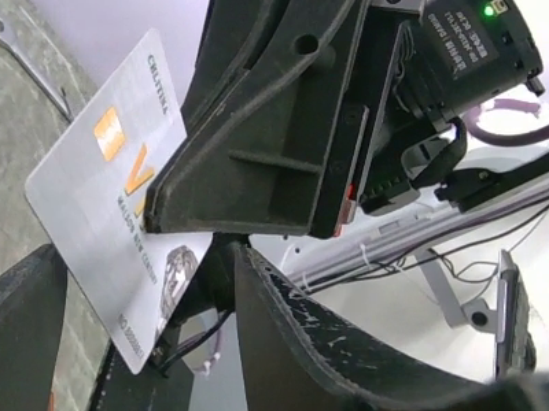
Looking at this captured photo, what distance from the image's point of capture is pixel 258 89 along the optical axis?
18.0cm

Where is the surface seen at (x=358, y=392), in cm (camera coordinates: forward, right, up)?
(6.4, 0.8, -1.9)

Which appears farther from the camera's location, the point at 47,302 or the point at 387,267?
the point at 387,267

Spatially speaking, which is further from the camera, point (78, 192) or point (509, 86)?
point (509, 86)

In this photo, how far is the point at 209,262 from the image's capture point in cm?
65.1

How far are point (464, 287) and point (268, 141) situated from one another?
909 mm

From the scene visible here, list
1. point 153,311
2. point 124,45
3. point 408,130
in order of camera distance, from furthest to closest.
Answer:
point 124,45 > point 408,130 > point 153,311

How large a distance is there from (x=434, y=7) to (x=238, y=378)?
628 millimetres

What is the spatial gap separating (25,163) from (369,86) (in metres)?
0.459

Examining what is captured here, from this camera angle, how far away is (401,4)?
0.711ft

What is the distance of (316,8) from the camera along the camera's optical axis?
198 millimetres

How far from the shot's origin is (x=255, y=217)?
202mm

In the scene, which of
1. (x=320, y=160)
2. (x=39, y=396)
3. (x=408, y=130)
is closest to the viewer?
(x=39, y=396)

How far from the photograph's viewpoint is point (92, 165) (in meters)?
0.124

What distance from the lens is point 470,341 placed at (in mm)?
1390

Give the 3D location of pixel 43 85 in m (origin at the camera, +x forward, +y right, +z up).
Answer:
(0.671, -0.276, 0.144)

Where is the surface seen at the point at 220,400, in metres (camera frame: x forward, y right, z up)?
(0.732, -0.068, -0.239)

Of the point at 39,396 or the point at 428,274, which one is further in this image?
the point at 428,274

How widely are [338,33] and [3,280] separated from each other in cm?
14.7

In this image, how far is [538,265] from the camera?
121.0 centimetres

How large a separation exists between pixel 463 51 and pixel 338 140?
95 mm

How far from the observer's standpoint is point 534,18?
848mm

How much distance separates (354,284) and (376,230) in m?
0.350
